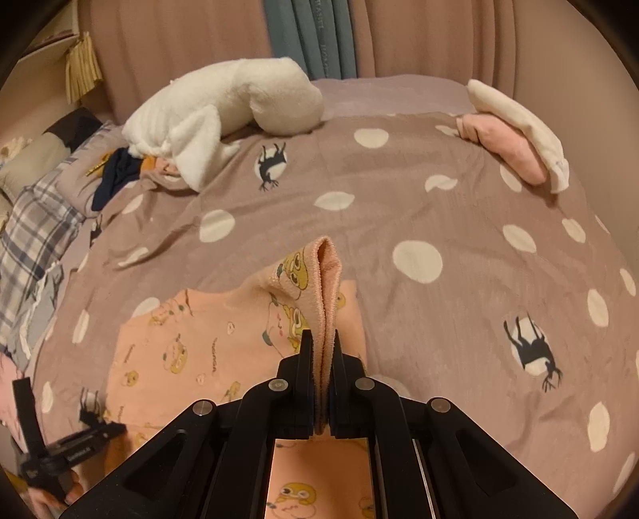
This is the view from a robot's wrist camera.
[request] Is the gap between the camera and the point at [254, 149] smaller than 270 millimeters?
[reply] Nope.
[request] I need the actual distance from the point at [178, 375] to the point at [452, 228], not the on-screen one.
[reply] About 398 millimeters, straight-line.
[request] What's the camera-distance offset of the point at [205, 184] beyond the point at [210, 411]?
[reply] Around 371 millimeters, I think.
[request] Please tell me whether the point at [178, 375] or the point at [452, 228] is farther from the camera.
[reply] The point at [452, 228] is more distant.
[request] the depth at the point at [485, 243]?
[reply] 291 millimeters or so.
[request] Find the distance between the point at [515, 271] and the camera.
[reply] Its depth is about 255 millimeters.
